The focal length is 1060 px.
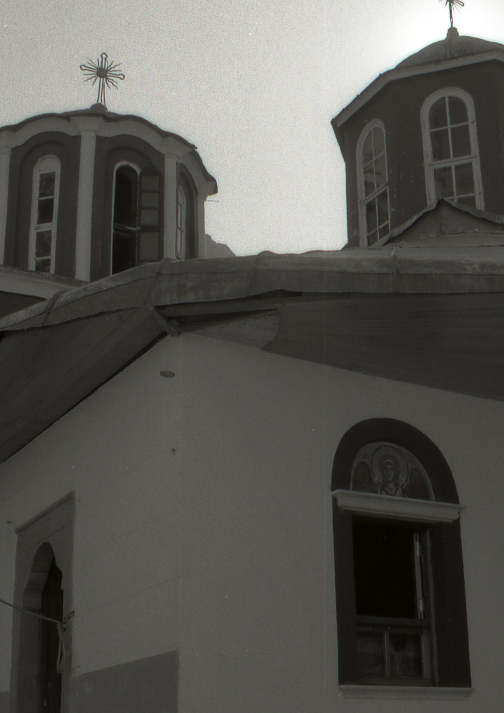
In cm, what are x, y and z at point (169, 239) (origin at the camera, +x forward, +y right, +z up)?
(1351, -103, 145)

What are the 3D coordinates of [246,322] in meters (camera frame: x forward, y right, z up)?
(6.30, -0.03, 0.20)

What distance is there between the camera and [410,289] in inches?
218

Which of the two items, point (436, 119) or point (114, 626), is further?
point (436, 119)

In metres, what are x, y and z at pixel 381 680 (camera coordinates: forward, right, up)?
(6.51, 0.82, -2.05)

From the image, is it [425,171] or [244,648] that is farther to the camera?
[425,171]

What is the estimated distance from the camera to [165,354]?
6456mm

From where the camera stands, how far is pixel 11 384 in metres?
7.52

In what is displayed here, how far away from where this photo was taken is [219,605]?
5922 millimetres

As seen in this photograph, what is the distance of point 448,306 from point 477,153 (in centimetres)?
620

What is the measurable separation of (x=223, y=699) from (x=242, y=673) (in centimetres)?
19

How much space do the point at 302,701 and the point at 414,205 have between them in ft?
22.4

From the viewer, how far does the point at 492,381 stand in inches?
283

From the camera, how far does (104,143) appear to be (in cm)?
1367

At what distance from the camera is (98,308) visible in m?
6.04

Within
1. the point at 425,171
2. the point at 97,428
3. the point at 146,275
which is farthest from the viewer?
the point at 425,171

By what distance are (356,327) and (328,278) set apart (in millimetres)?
723

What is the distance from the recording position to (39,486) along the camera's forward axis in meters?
8.41

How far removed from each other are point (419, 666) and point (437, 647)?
0.61ft

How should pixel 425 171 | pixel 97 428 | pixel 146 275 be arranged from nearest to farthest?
pixel 146 275, pixel 97 428, pixel 425 171

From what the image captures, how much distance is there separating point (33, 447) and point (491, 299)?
4420 millimetres

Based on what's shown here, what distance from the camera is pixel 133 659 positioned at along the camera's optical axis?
627 cm

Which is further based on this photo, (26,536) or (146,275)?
(26,536)
